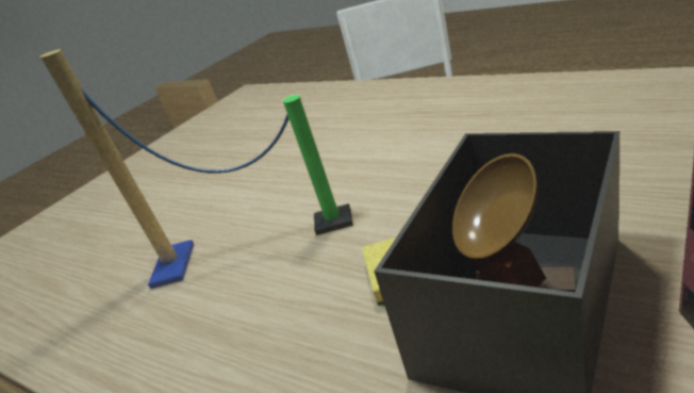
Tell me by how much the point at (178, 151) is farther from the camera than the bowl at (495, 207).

33.8 in

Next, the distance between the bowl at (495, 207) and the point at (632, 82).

27.4 in

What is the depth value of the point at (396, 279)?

20.6 in

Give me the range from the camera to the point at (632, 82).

43.9 in

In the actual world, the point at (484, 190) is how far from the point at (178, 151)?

41.8 in

